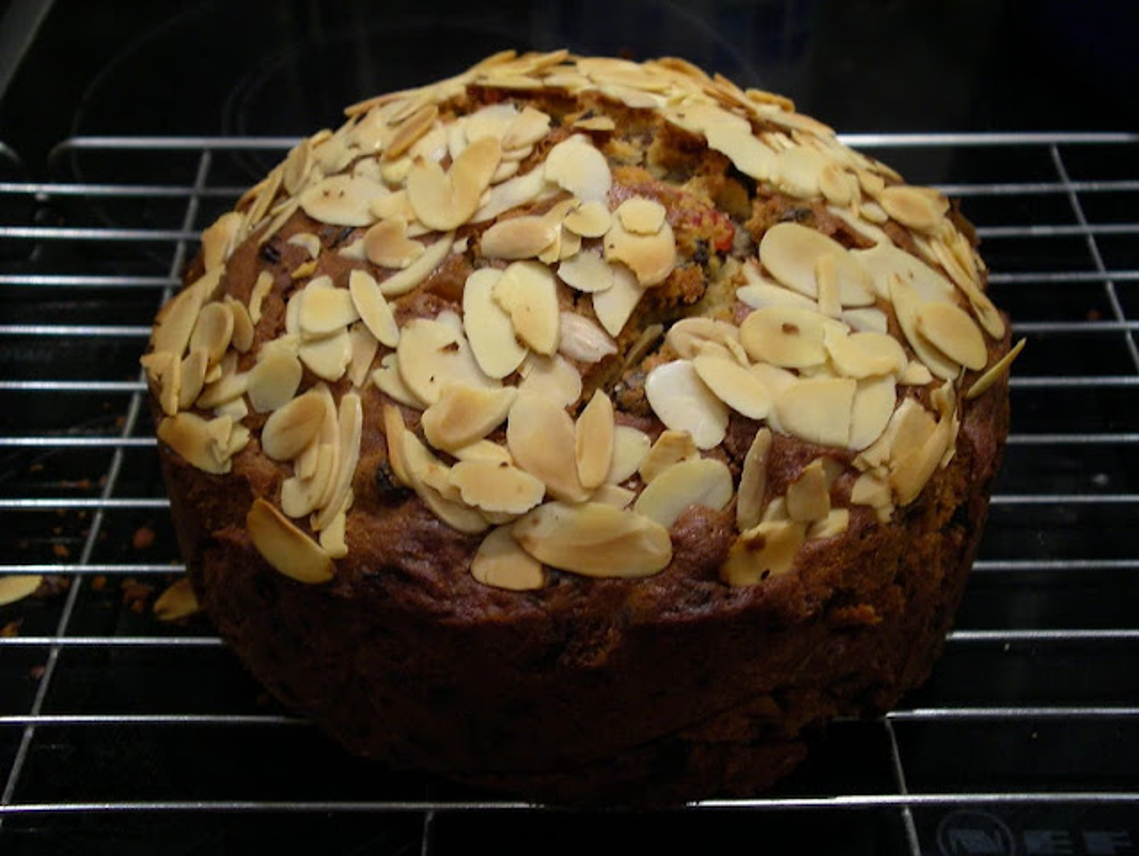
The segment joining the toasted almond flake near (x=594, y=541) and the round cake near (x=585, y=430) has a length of 1.6 cm.
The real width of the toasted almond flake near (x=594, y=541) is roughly 1.0 cm.
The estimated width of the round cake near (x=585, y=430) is 12.3 cm.
